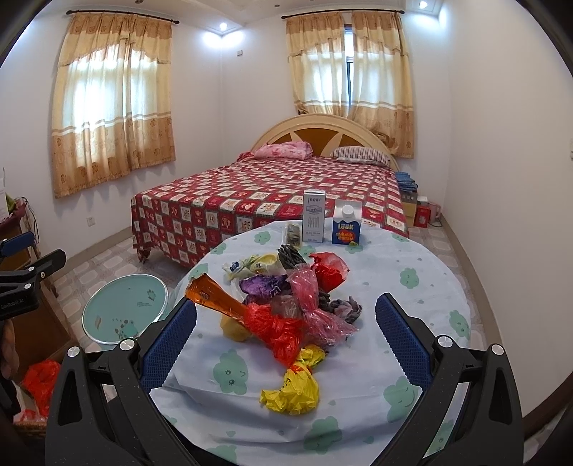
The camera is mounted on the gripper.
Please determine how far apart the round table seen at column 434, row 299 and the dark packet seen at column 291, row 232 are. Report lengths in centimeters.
38.8 centimeters.
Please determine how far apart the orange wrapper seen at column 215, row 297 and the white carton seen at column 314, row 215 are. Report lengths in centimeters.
35.1 centimeters.
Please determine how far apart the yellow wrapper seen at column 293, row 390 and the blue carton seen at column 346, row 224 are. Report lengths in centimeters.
42.5 centimeters.
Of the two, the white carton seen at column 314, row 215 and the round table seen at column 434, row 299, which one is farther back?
The white carton.
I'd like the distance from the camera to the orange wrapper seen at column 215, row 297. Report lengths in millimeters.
269 millimeters.
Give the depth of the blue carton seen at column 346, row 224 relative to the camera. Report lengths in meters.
0.536 meters.
